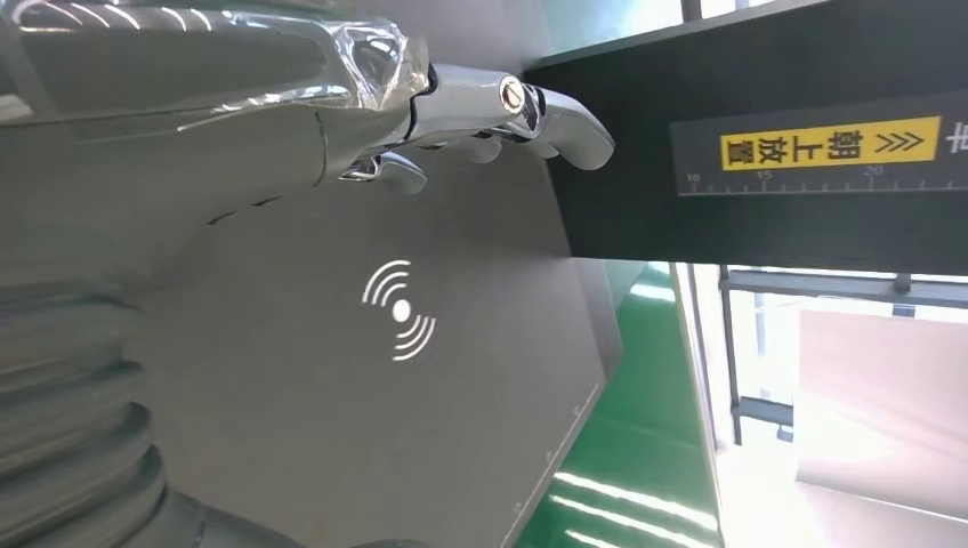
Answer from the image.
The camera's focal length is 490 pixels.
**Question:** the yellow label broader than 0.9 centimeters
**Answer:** Yep

